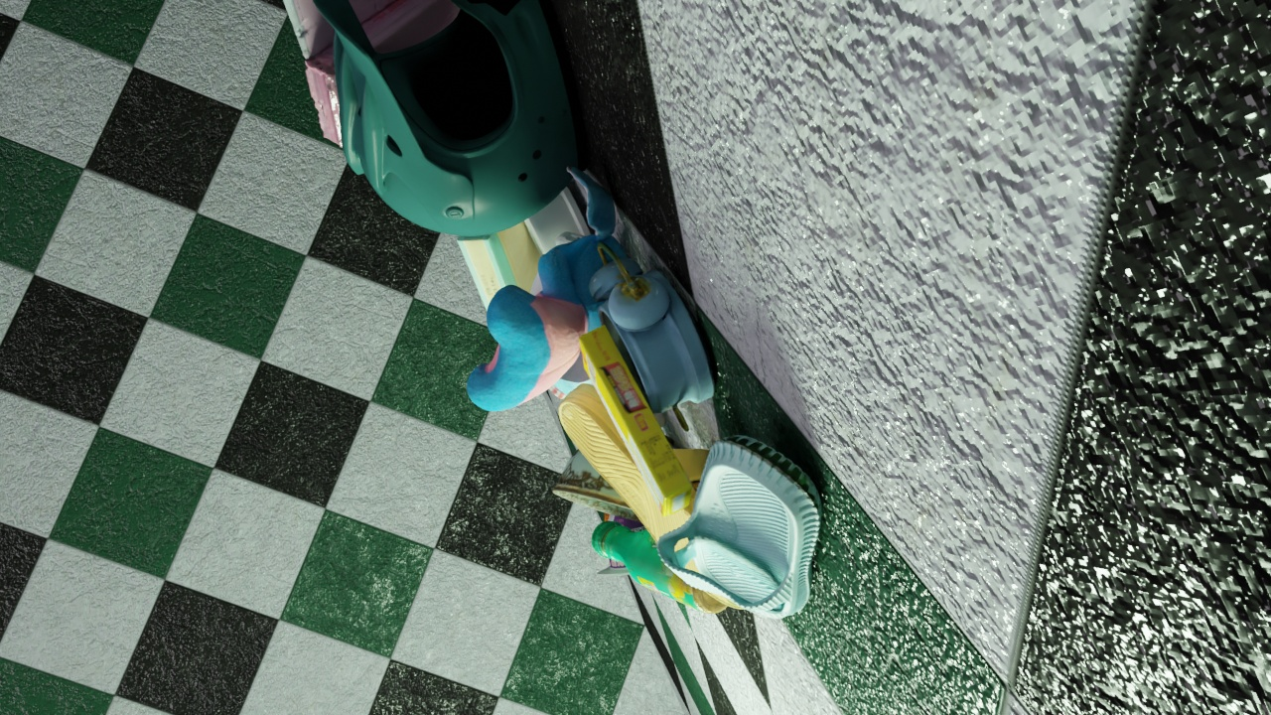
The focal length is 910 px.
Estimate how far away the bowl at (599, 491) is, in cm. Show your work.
Opposite edges: (561, 472), (636, 519)
Real span ≈ 9.9 cm
Span in the image = √((636 − 561)² + (519 − 472)²) = 89 px
Depth = focal length × real span ÷ span in the image = 910 × 9.9 ÷ 89 = 101.2 cm
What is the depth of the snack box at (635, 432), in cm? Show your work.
Opposite edges: (588, 332), (682, 510)
Real span ≈ 16.3 cm
Span in the image = √((682 − 588)² + (510 − 332)²) = 201 px
Depth = focal length × real span ÷ span in the image = 910 × 16.3 ÷ 201 = 73.8 cm
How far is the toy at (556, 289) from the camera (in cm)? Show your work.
Opposite edges: (585, 172), (500, 410)
Real span ≈ 22.5 cm
Span in the image = √((585 − 500)² + (410 − 172)²) = 253 px
Depth = focal length × real span ÷ span in the image = 910 × 22.5 ÷ 253 = 80.9 cm
